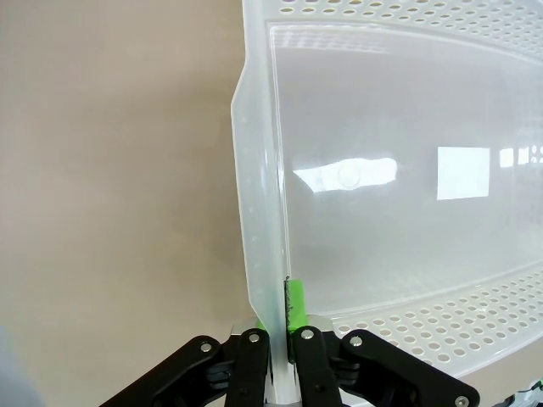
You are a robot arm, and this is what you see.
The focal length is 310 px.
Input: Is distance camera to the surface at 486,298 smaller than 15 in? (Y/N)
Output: Y.
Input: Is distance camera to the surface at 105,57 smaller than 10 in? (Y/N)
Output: Y.
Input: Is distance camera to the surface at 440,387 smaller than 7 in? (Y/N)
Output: Y.
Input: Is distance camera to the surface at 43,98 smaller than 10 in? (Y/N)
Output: Y.
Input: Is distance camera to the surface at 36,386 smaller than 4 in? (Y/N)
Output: N.
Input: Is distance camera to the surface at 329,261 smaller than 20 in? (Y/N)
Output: Y.
